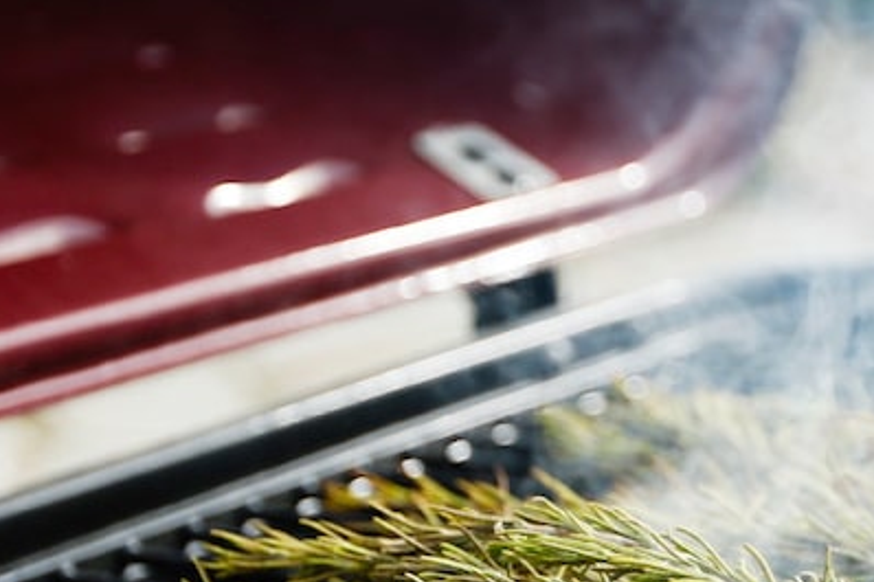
(1) Estimate depth: the metal bracket located at (x=482, y=161).
Solution: 33 inches
